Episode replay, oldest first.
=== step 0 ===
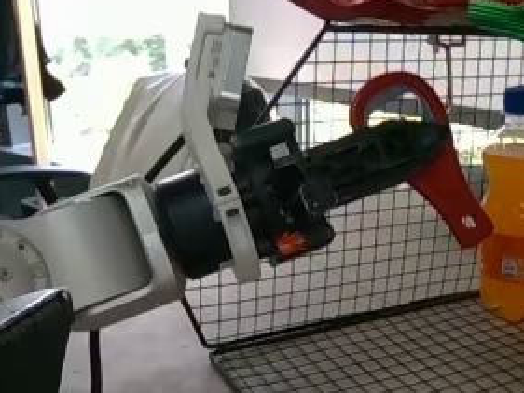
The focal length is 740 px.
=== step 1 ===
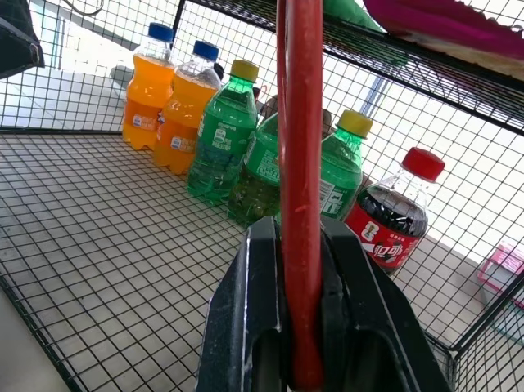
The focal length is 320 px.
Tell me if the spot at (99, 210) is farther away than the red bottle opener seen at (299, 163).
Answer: yep
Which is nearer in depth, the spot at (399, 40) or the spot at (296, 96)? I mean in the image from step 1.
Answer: the spot at (296, 96)
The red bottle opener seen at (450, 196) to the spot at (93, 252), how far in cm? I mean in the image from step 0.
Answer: roughly 18.1 centimeters
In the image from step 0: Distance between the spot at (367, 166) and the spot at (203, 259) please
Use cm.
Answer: roughly 8.7 centimeters
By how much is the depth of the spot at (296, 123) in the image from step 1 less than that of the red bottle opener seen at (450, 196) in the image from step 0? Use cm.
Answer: 31.5 centimeters
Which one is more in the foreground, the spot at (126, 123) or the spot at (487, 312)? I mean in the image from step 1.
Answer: the spot at (487, 312)
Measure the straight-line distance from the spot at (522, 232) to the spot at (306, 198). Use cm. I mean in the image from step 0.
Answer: roughly 20.7 centimeters
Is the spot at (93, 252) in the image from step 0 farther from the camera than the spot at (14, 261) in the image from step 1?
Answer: yep
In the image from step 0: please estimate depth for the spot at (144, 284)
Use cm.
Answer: roughly 31.6 centimeters
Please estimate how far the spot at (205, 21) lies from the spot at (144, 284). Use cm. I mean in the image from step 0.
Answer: roughly 11.7 centimeters
